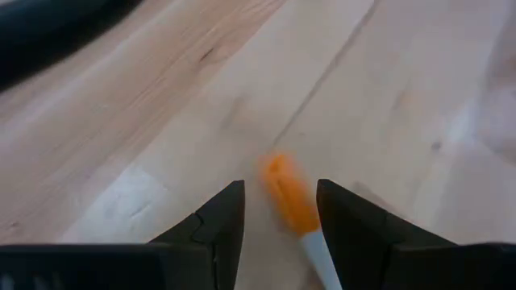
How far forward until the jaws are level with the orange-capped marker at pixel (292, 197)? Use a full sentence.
In the gripper's forward direction, the gap from the tips to the orange-capped marker at pixel (292, 197) measures 0.8 cm.
